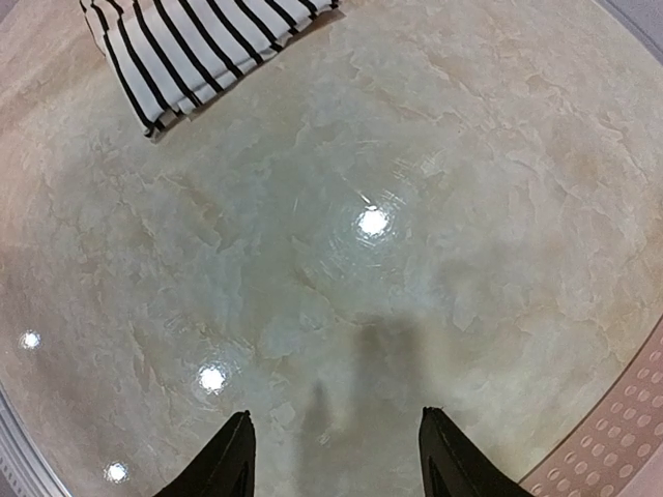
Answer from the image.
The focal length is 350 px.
What's the distance to the spot at pixel [175, 172] from the camera position (inches)? Just the number.
9.4
What is the direct line distance between the spot at pixel [293, 311] and the spot at pixel [251, 298] (inches)? Just the number.
1.2
Please identify which of the spot at pixel [253, 439] and the spot at pixel [523, 255] is nearest the camera.
spot at pixel [253, 439]
Find the distance between the spot at pixel [293, 311] and the camera. (in inches) Just the number.
8.6
Please report the distance between the lens and the spot at pixel [251, 298]. (in inches) Just the number.
8.8
Please compute the straight-line distance between the spot at pixel [570, 48] and the spot at pixel [253, 439]. (in inches) Just the number.
12.9
